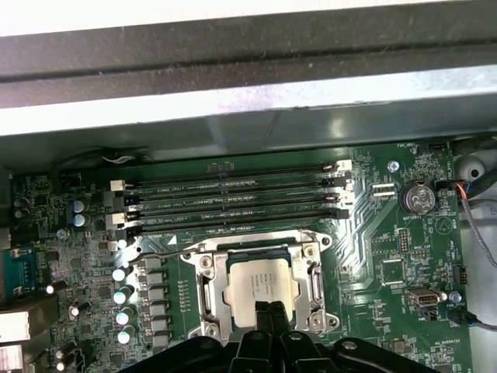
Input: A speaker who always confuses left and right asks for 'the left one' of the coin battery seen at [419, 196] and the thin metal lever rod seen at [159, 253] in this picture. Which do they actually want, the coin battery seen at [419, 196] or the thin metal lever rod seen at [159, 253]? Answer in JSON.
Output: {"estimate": "the coin battery"}
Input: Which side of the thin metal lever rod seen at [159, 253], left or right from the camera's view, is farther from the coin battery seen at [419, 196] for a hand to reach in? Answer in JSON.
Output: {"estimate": "left"}
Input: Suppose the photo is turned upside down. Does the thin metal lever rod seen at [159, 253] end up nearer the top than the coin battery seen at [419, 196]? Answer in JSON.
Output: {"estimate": "yes"}
